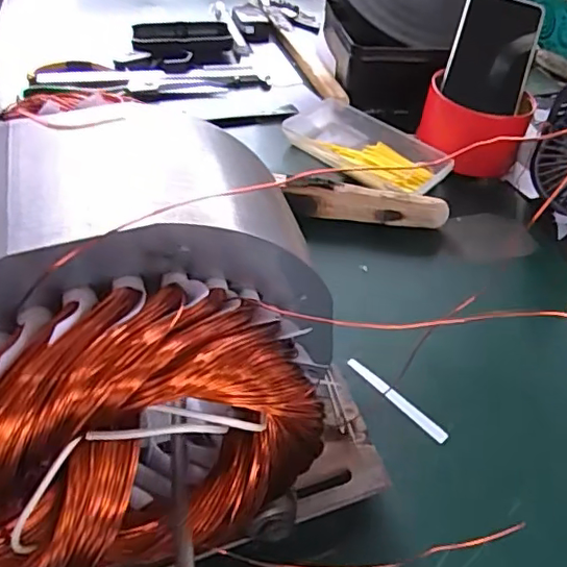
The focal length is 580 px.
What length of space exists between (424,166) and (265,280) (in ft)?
1.19

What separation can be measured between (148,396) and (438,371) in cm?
25.1

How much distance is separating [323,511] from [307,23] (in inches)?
27.31

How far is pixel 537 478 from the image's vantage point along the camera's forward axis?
12.93 inches

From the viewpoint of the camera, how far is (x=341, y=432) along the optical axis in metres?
0.31

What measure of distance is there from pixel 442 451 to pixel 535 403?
0.07 meters

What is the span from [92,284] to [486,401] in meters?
0.27

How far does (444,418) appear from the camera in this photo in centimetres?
35.7

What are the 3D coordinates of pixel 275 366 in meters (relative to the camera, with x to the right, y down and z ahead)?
(-0.001, 0.025, 0.184)

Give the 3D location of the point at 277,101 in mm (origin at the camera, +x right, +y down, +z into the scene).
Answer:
(-1, -193, 615)

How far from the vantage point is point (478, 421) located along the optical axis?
0.35 m

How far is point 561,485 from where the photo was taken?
0.33 meters

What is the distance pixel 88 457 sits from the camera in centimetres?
19.9

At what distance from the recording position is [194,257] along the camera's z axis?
19.2cm

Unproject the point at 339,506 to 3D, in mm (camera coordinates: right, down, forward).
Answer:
(31, 110, 293)

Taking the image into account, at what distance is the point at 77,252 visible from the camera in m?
0.18

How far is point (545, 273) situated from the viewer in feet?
1.47

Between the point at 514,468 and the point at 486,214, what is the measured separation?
0.25 meters
